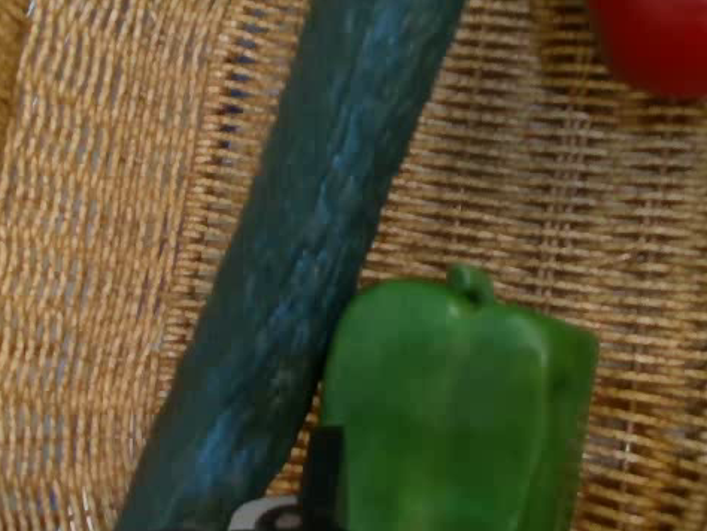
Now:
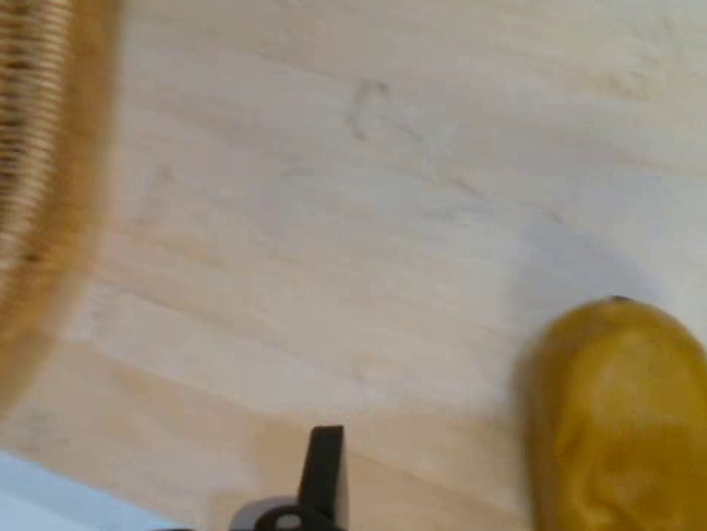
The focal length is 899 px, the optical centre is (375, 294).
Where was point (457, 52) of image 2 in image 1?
out of view
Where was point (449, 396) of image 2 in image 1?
out of view
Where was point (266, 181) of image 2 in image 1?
out of view
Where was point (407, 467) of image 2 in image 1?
out of view
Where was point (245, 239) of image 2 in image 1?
out of view
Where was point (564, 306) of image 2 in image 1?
out of view
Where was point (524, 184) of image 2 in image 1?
out of view
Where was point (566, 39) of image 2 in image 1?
out of view
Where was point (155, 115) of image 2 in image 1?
out of view
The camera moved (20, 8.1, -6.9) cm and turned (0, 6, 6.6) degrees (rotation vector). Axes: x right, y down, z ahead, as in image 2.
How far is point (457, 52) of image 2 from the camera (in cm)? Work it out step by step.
Match in image 1: out of view, so can't triangulate
Estimated depth ~ 32.8 cm
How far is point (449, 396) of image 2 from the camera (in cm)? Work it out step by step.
Match in image 1: out of view, so can't triangulate
Estimated depth ~ 31.6 cm
